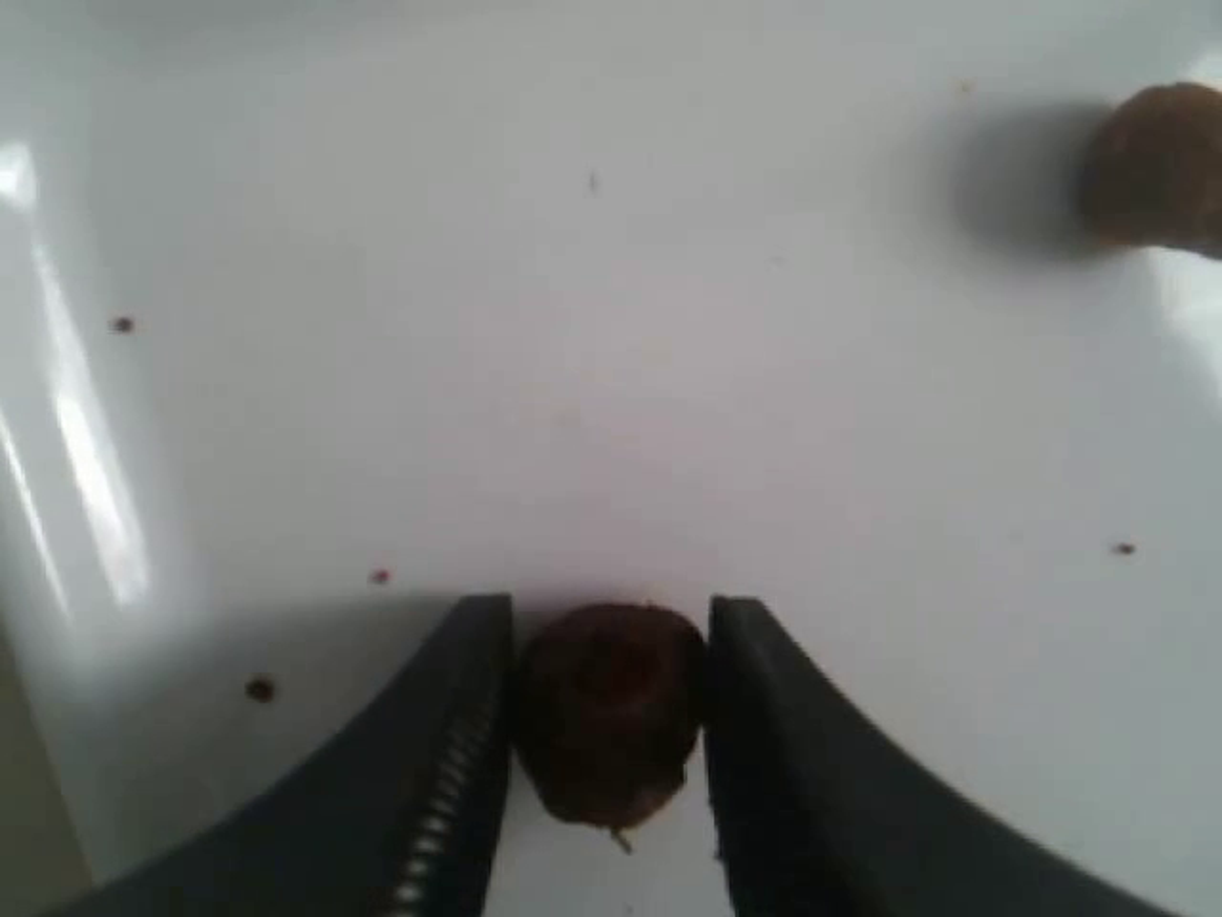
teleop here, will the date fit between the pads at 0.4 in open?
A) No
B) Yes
A) No
